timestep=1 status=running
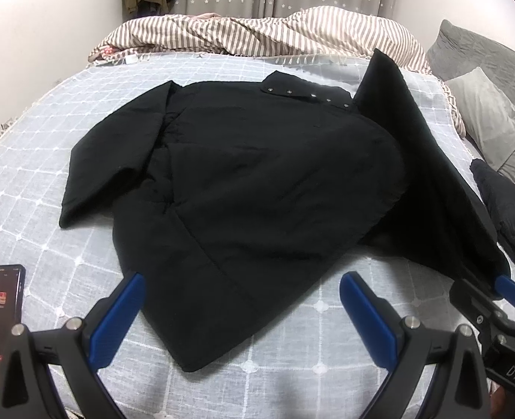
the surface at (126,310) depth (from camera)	8.3 cm
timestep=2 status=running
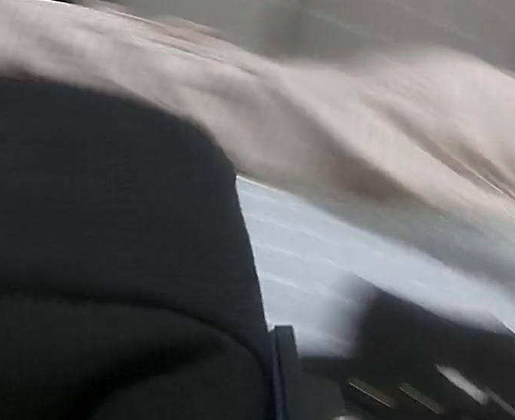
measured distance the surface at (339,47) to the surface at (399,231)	153.7 cm
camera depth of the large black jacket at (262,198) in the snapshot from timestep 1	24.3 cm
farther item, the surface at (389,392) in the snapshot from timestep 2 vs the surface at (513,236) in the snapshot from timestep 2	the surface at (513,236) in the snapshot from timestep 2
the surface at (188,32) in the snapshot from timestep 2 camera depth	101.7 cm
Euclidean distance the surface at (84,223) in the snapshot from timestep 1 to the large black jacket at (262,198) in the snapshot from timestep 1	22.9 cm
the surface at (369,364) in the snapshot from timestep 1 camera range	18.0 cm
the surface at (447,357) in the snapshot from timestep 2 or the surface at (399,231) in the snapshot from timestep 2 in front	the surface at (447,357) in the snapshot from timestep 2
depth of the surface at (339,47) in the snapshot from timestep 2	199.2 cm
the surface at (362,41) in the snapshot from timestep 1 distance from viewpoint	69.0 cm
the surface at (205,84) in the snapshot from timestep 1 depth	46.6 cm
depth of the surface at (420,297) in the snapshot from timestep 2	55.6 cm
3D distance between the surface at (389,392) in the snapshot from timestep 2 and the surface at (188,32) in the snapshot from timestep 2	90.8 cm
